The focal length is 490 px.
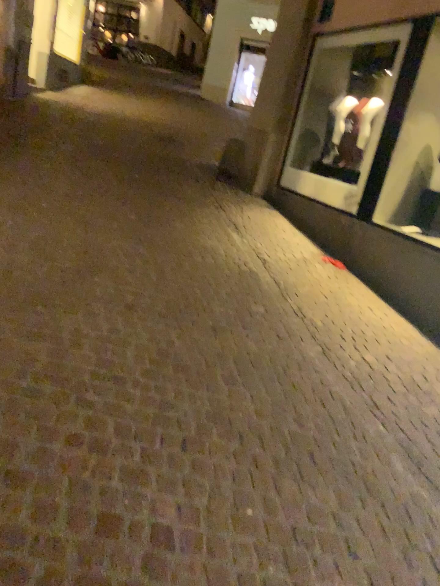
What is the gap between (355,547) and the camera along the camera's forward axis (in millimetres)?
1746

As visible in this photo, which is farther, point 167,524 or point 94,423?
point 94,423

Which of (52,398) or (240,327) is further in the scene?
(240,327)

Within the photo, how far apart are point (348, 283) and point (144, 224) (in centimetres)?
192

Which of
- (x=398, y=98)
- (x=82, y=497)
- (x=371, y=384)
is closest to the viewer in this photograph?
(x=82, y=497)

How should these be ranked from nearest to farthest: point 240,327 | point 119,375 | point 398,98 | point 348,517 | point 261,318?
1. point 348,517
2. point 119,375
3. point 240,327
4. point 261,318
5. point 398,98

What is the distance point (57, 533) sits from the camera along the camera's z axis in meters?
1.42

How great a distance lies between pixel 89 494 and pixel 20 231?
2.37 m

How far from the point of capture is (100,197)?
4660 mm

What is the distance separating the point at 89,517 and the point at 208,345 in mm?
1359

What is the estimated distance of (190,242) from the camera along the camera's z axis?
4285mm

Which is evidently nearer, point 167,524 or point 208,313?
point 167,524

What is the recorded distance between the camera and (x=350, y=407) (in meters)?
2.60

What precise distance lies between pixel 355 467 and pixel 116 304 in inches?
61.5

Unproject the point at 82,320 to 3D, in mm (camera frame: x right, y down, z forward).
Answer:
(-725, 180, 2584)

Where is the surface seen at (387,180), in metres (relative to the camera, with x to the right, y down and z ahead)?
(1.60, -1.01, 4.64)

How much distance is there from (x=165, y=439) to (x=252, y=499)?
16.0 inches

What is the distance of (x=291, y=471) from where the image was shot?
2.01 metres

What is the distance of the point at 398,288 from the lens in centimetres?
422

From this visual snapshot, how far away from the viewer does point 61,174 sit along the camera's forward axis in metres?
4.92

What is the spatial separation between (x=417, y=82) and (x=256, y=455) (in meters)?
3.72

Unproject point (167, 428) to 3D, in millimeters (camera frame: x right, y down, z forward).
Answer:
(-215, 585, 2014)

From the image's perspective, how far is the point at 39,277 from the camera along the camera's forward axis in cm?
290
